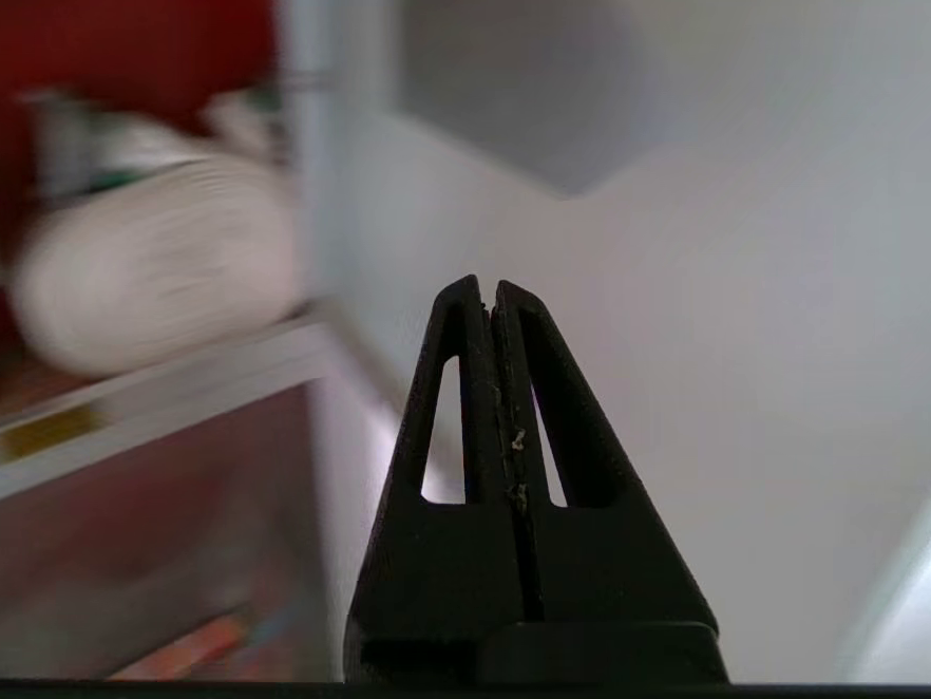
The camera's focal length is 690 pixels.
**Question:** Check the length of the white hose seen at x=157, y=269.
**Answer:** Approximately 282 millimeters

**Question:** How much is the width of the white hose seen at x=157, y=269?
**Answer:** Approximately 178 millimeters

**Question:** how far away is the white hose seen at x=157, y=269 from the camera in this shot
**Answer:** Approximately 694 millimeters

